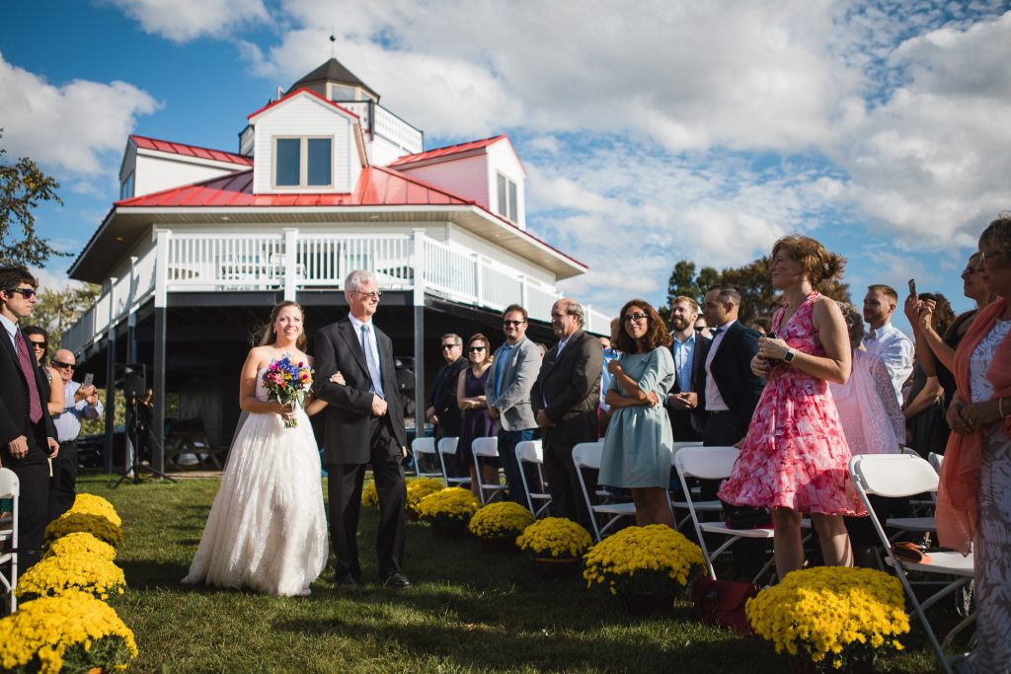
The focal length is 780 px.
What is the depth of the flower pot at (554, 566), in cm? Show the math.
Endpoints: (534, 566), (580, 567)
True span ≈ 32.7 cm
Span in the image = √((580 - 534)² + (567 - 566)²) = 46 px
Depth = focal length × true span / span in the image = 780 × 32.7 / 46 = 554.5 cm
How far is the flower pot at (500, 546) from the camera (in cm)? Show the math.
Endpoints: (479, 540), (516, 538)
True span ≈ 31.3 cm
Span in the image = √((516 - 479)² + (540 - 538)²) = 37 px
Depth = focal length × true span / span in the image = 780 × 31.3 / 37 = 659.8 cm
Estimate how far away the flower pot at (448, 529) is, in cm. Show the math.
Endpoints: (431, 528), (466, 530)
True span ≈ 35.1 cm
Span in the image = √((466 - 431)² + (530 - 528)²) = 35 px
Depth = focal length × true span / span in the image = 780 × 35.1 / 35 = 782.2 cm
